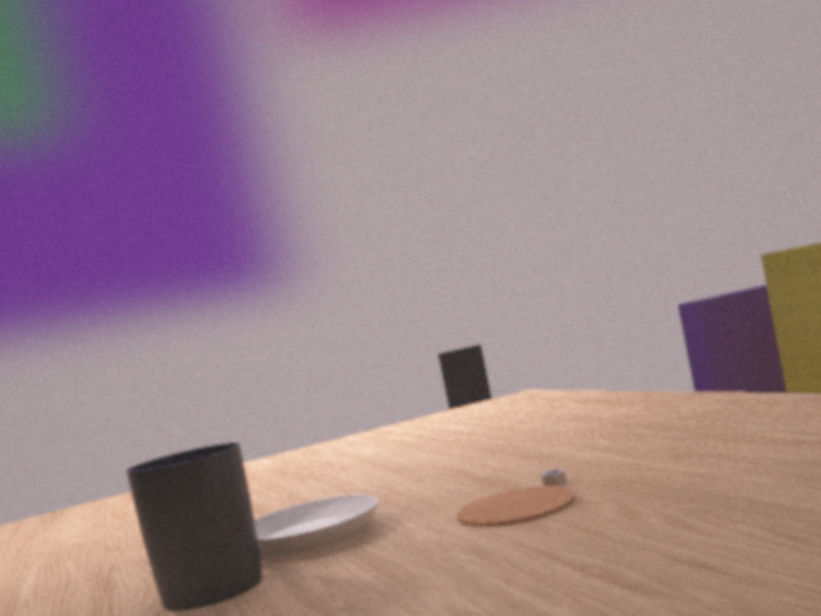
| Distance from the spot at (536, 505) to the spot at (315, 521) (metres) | 0.212 metres |
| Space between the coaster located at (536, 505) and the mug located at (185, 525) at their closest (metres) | 0.151 metres |
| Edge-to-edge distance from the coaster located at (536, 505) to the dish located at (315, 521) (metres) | 0.071 metres |
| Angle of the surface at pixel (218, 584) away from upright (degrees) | 5 deg |
